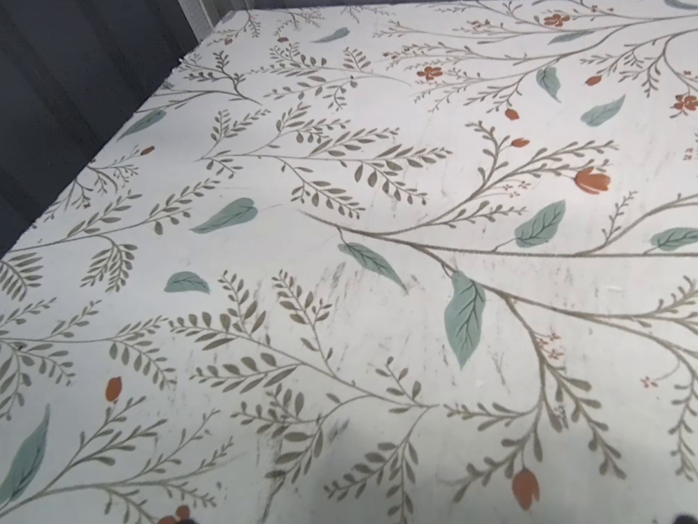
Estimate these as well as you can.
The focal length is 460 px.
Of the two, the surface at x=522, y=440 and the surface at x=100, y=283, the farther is the surface at x=100, y=283.
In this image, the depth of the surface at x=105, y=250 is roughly 25 centimeters.
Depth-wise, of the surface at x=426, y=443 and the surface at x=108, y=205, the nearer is the surface at x=426, y=443.
